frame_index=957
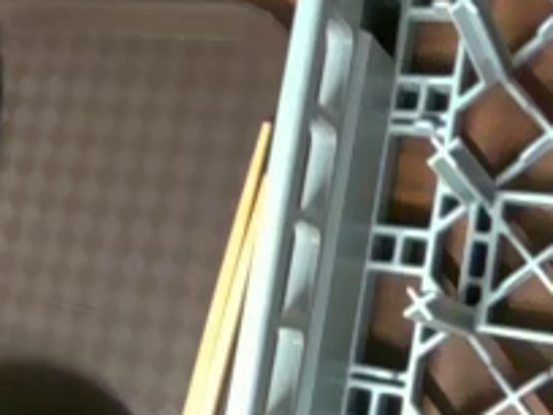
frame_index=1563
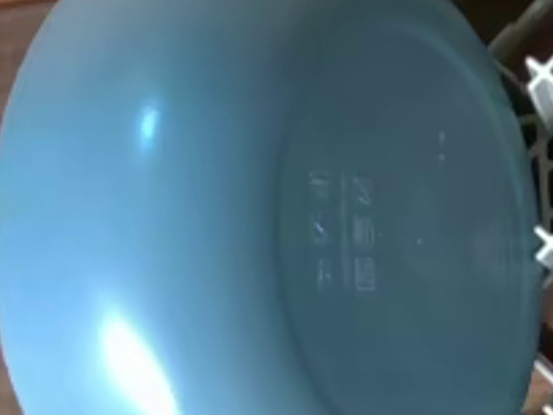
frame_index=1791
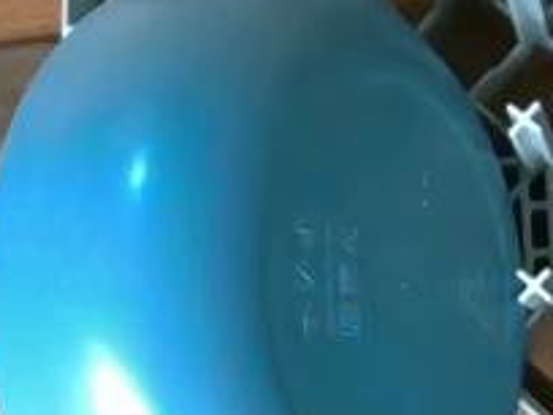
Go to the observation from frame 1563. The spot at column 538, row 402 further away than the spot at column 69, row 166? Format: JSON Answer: {"answer": true}
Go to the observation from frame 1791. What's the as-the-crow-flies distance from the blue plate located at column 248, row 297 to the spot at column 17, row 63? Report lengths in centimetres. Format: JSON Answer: {"answer_cm": 30.7}
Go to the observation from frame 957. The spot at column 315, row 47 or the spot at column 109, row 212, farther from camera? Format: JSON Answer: {"answer": "spot at column 109, row 212"}
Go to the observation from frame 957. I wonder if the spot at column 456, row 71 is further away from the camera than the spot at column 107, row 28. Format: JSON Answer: {"answer": false}
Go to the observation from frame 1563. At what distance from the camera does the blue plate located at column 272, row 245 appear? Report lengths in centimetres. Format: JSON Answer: {"answer_cm": 19.5}
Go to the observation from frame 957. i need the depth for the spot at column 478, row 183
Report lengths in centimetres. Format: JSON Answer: {"answer_cm": 33.5}
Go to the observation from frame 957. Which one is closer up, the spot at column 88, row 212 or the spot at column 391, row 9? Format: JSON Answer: {"answer": "spot at column 391, row 9"}
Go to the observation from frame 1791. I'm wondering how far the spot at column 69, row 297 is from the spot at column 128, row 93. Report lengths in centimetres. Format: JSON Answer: {"answer_cm": 4.9}
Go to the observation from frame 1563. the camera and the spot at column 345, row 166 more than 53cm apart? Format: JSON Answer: {"answer": false}
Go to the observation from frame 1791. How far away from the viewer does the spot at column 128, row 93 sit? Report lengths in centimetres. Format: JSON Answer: {"answer_cm": 20.5}
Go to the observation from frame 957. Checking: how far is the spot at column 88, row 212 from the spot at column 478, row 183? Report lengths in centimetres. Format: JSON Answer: {"answer_cm": 21.2}
